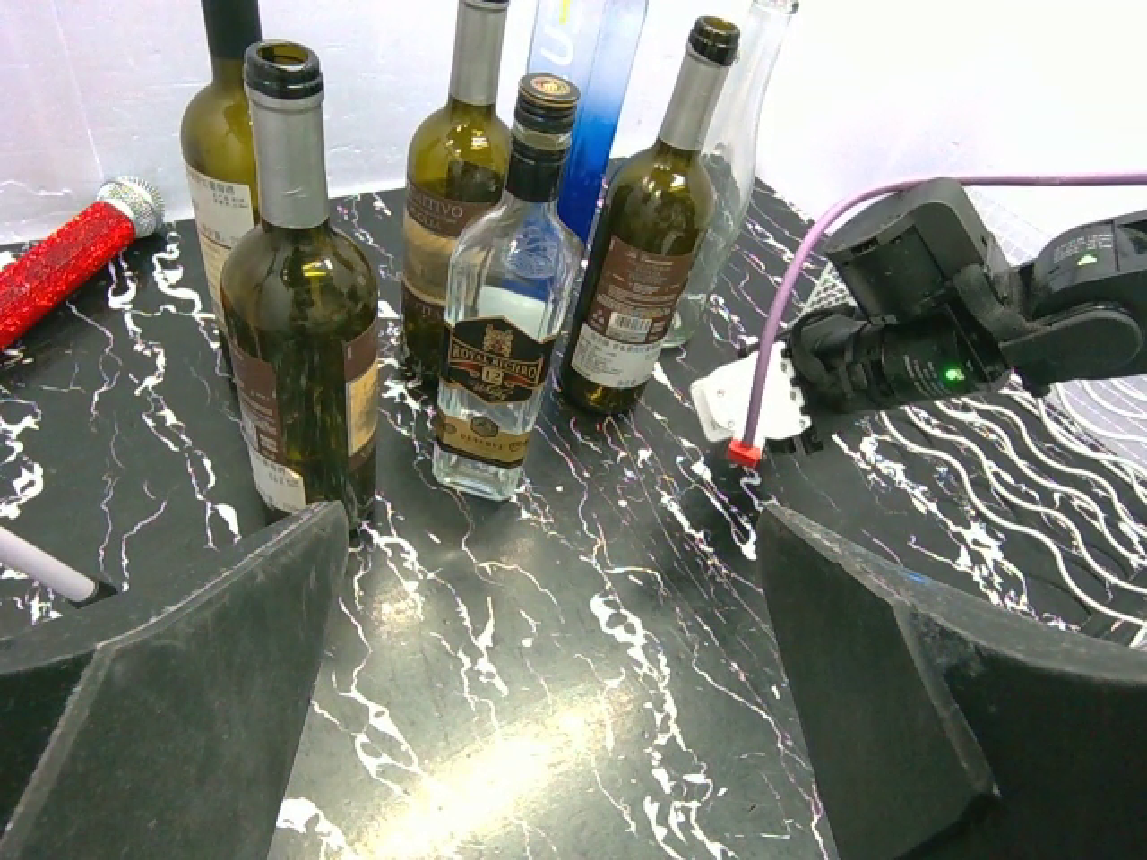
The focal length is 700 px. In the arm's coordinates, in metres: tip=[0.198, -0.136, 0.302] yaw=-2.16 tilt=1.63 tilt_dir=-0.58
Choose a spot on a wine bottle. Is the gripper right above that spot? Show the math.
Wine bottle: pixel (658, 201)
Going straight down, the gripper lands at: (436, 850)
Offset right in the image ≈ 0.085 m
Offset up in the image ≈ 0.325 m
Image right, in the arm's axes = (cos(yaw), sin(yaw)) = (cos(-2.16), sin(-2.16)) = (-0.556, -0.831)
Image up, in the arm's axes = (-sin(yaw), cos(yaw)) = (0.831, -0.556)
Move = offset right · image right + offset up · image up = 0.085 · (-0.556, -0.831) + 0.325 · (0.831, -0.556) = (0.223, -0.251) m
Target = tip + move = (0.198, -0.136) + (0.223, -0.251) = (0.421, -0.387) m
Length of the move = √(0.223² + (-0.251)²) = 0.336 m
Lined up (within 0.02 m)? 0.336 ≥ 0.02, so no
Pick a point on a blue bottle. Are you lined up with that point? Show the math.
Blue bottle: pixel (583, 43)
Going straight down, the gripper lands at: (436, 850)
Offset right in the image ≈ 0.027 m
Offset up in the image ≈ 0.442 m
Image right, in the arm's axes = (cos(yaw), sin(yaw)) = (cos(-2.16), sin(-2.16)) = (-0.556, -0.831)
Image up, in the arm's axes = (-sin(yaw), cos(yaw)) = (0.831, -0.556)
Move = offset right · image right + offset up · image up = 0.027 · (-0.556, -0.831) + 0.442 · (0.831, -0.556) = (0.352, -0.268) m
Target = tip + move = (0.198, -0.136) + (0.352, -0.268) = (0.550, -0.404) m
Length of the move = √(0.352² + (-0.268)²) = 0.442 m
Lined up (within 0.02 m)? 0.442 ≥ 0.02, so no
